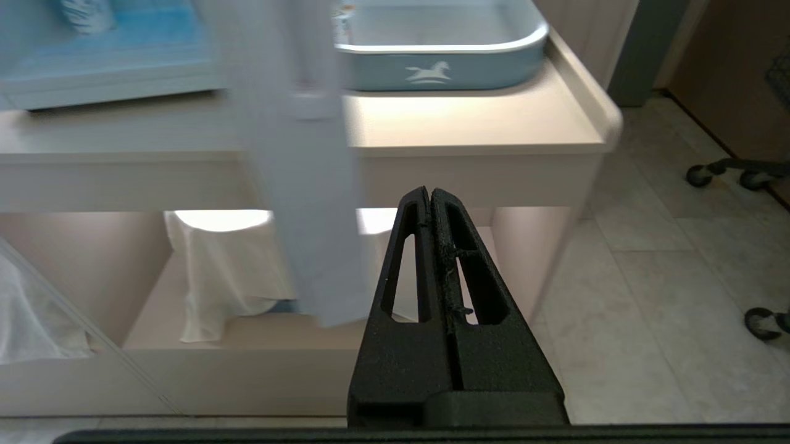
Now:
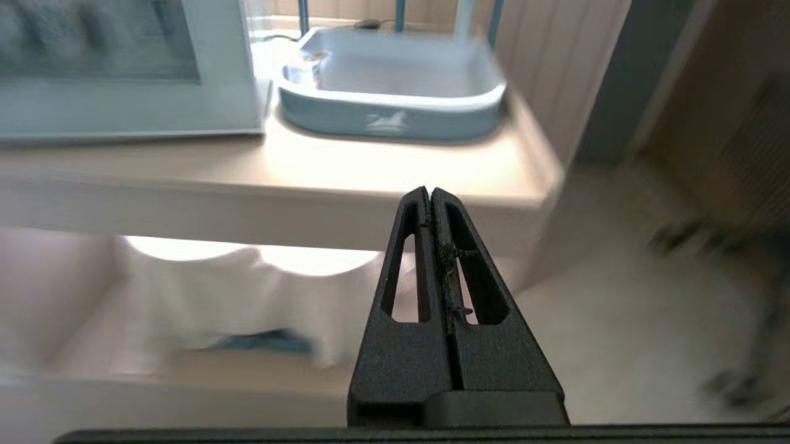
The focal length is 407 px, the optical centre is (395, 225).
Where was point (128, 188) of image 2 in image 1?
[181, 161]
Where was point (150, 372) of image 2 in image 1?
[210, 339]
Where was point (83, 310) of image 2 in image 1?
[135, 285]
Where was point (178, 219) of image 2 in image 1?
[230, 188]
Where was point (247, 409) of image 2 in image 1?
[300, 367]
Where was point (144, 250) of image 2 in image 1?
[189, 222]
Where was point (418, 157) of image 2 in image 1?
[462, 109]
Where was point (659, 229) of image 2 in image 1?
[688, 169]
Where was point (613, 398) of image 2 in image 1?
[647, 339]
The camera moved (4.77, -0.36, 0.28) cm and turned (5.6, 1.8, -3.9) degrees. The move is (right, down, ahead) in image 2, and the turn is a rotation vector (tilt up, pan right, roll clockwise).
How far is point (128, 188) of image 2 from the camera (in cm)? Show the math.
Match in image 1: (181, 161)
Lens distortion: small
Corrected for the turn = (181, 161) rotated by (-5.6, -1.8, 3.9) degrees = (171, 186)
Shift in x = 171 − 128 = 43 px
Pixels from centre = 171 − 395 = -224 px
Depth = (focal length × move right − pixels from centre × move ahead) / shift = (407 × 4.77 − (-224) × 0.28) / 43 = (1941.39 − (-62.72)) / 43 = 2004.11 / 43 = 46.6 cm
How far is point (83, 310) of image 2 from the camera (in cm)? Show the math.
Match in image 1: (135, 285)
Lens distortion: small
Corrected for the turn = (135, 285) rotated by (-5.6, -1.8, 3.9) degrees = (107, 309)
Shift in x = 107 − 83 = 24 px
Pixels from centre = 107 − 395 = -288 px
Depth = (focal length × move right − pixels from centre × move ahead) / shift = (407 × 4.77 − (-288) × 0.28) / 24 = (1941.39 − (-80.64)) / 24 = 2022.03 / 24 = 84.3 cm
